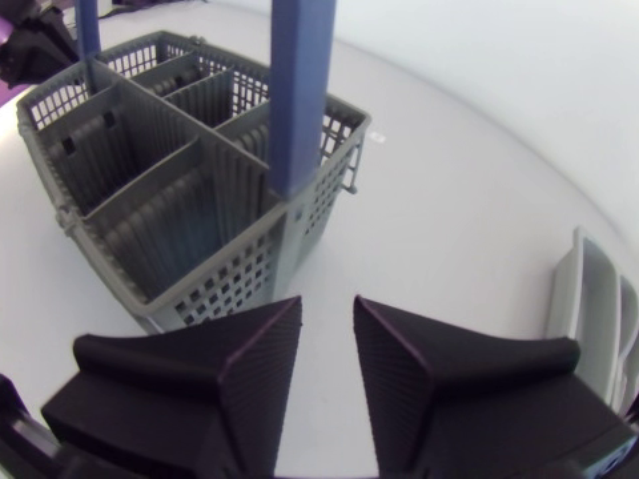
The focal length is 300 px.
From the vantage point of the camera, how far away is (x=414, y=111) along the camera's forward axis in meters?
0.41

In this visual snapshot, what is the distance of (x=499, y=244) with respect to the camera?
0.29m

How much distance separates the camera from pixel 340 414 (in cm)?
17.5

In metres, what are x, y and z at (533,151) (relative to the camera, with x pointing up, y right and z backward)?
(0.165, 0.408, -0.456)

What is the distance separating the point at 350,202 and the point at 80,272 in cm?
24.8

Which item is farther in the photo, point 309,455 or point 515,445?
point 309,455

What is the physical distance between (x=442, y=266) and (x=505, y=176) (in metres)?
0.22

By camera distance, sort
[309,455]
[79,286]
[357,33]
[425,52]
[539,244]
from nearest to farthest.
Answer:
[309,455], [79,286], [539,244], [425,52], [357,33]

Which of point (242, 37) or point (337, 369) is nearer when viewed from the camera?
point (337, 369)

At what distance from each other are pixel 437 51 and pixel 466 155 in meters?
0.25

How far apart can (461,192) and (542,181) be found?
0.22 meters

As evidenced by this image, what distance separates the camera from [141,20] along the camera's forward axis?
51.0 cm

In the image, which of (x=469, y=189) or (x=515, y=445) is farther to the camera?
(x=469, y=189)

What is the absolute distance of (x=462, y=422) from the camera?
0.118ft

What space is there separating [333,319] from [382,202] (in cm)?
13.1

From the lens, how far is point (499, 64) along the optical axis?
0.40 m

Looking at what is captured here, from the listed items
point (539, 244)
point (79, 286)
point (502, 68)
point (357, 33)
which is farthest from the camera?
point (357, 33)

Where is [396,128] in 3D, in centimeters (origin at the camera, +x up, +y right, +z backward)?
(14.7, 10.1, -37.4)

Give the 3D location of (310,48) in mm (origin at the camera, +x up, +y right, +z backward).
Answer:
(54, -3, -73)

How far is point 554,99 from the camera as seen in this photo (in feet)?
1.24

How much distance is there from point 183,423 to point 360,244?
23.0 cm

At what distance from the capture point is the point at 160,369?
0.04 m

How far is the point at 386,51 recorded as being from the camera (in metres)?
0.52
